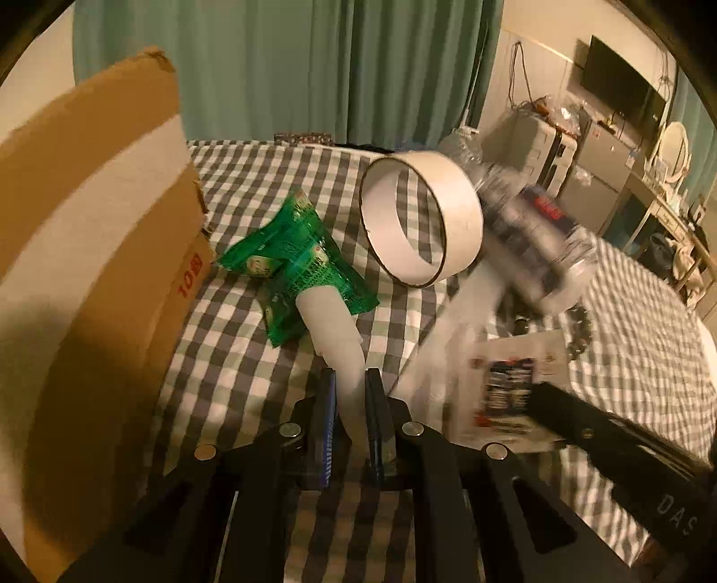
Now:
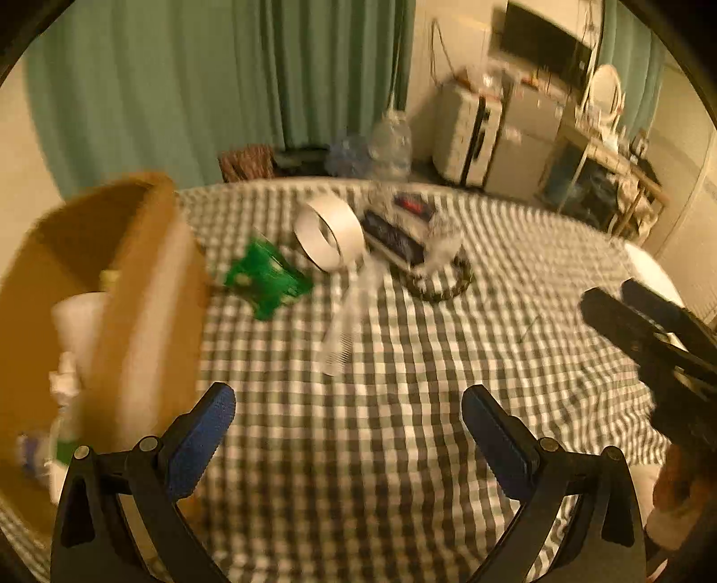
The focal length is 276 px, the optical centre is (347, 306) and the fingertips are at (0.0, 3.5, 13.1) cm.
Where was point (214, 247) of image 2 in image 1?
[232, 210]
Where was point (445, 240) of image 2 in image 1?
[582, 269]
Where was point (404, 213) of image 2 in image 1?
[534, 214]
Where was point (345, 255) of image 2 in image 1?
[449, 250]
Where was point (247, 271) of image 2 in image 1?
[271, 252]
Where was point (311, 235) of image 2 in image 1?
[386, 218]
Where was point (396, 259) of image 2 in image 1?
[519, 276]
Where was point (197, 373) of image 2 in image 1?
[156, 404]
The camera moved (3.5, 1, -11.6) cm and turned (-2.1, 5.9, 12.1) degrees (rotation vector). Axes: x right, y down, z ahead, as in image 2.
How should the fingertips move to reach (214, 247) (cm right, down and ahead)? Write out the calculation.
Match in image 1: (232, 210)
Lens distortion: too large to triangulate
Depth by eye ~ 30.4 cm
Right of the camera ~ -16.2 cm
Down from the camera ~ -7.1 cm
Offset = (right, down, depth) - fingertips = (-16.2, -7.1, 30.4) - (0.0, 3.5, 13.1) = (-16.2, -10.6, 17.3) cm
Would closing now pinch that exact spot? no
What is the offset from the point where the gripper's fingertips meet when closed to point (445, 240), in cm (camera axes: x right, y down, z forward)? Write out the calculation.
Match in image 1: (582, 269)
Lens distortion: too large to triangulate
Depth by eye ~ 27.1 cm
Right of the camera ~ 10.2 cm
Down from the camera ~ -6.9 cm
Offset = (right, down, depth) - fingertips = (10.2, -6.9, 27.1) - (0.0, 3.5, 13.1) = (10.2, -10.4, 14.0) cm
Would closing now pinch that exact spot? no
